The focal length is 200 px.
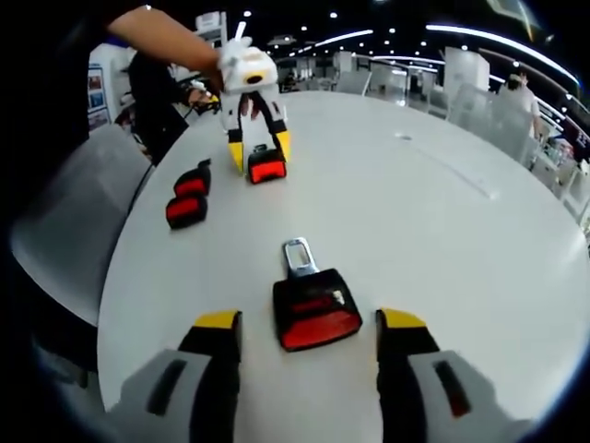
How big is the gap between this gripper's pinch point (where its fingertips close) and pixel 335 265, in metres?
0.048

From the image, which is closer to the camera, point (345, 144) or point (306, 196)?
point (306, 196)

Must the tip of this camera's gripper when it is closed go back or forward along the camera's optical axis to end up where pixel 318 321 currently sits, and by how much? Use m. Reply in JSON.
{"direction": "back", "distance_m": 0.026}

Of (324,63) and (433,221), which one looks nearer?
(433,221)

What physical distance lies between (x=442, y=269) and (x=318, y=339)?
12.7 cm

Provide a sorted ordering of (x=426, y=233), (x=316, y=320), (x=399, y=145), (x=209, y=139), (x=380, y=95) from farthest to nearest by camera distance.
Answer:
1. (x=380, y=95)
2. (x=209, y=139)
3. (x=399, y=145)
4. (x=426, y=233)
5. (x=316, y=320)

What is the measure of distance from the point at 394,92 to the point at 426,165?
5852mm

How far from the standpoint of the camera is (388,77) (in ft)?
13.239

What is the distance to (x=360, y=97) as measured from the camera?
1.039m

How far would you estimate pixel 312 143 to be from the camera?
1.193 feet

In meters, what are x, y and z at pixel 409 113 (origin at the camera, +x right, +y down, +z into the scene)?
(0.493, -0.515, 0.680)

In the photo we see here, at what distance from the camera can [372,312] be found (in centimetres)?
12.3

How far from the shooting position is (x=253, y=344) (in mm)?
112

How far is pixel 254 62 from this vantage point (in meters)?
0.177

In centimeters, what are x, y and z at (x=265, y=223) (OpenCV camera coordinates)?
(-3.7, -0.2, 20.0)

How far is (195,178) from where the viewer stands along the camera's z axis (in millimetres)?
229

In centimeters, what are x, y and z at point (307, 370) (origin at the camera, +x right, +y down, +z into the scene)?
(0.3, 9.1, 9.7)

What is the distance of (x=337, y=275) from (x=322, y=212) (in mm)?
97

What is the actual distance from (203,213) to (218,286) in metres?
0.095

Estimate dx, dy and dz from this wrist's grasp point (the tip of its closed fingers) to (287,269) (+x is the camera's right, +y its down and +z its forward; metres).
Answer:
(-0.016, -0.026, 0.030)

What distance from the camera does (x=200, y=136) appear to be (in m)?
0.559

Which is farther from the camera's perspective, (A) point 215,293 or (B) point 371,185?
(B) point 371,185

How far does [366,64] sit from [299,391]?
22.313 ft

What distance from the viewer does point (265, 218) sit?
206 millimetres

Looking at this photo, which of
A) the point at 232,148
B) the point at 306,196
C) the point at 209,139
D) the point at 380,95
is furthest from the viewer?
the point at 380,95

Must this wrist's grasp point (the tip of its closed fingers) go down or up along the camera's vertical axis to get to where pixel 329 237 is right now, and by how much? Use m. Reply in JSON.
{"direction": "up", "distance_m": 0.051}

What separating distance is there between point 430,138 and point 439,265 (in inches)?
17.33
